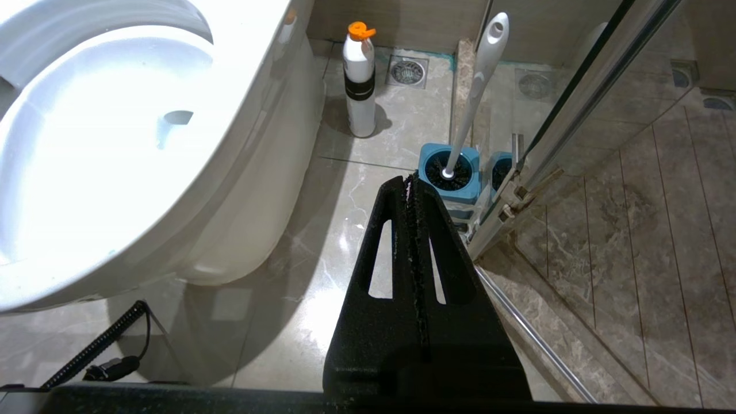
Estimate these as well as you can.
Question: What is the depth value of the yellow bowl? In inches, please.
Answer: Not in frame.

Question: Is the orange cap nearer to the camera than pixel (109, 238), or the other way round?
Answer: Pixel (109, 238).

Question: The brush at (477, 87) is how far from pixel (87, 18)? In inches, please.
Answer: 20.5 inches.

